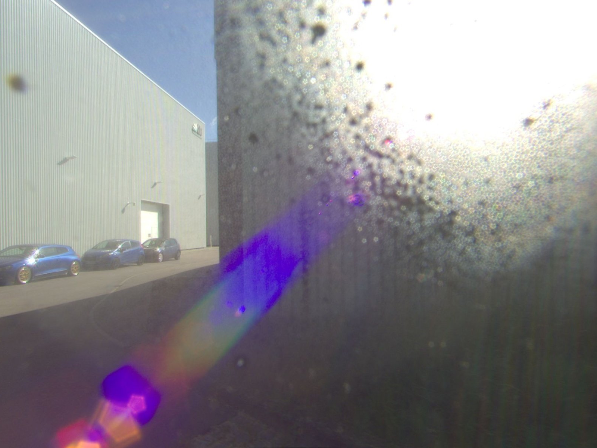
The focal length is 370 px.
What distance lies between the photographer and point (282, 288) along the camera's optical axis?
17.1 ft

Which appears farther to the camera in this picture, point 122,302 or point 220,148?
point 122,302

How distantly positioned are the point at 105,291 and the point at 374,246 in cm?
943

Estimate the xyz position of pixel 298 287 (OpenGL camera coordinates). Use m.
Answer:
(-0.01, -0.87, -5.17)

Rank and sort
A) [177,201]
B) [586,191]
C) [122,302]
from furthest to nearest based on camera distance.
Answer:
[177,201]
[122,302]
[586,191]

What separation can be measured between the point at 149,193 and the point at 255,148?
2822 cm

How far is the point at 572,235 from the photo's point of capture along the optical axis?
485 centimetres

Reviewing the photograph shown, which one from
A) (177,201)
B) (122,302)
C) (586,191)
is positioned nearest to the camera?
(586,191)

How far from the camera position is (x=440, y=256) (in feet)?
16.4

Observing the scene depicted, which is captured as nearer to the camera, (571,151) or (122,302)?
(571,151)

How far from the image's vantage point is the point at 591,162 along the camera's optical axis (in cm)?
480

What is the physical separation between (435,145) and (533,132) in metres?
1.24

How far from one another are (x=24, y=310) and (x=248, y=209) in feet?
20.6

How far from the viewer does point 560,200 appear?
4.85 m

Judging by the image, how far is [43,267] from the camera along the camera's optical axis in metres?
13.8

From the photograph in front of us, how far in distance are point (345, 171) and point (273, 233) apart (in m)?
1.33

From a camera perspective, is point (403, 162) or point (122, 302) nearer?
point (403, 162)

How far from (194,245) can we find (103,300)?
3144 cm

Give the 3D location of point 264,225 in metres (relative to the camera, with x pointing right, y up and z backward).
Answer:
(-0.49, -0.02, -5.29)

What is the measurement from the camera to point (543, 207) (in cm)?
489

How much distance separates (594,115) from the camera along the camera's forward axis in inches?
190

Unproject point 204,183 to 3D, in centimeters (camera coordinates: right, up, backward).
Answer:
(-1119, 462, -4341)

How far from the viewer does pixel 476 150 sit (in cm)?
498
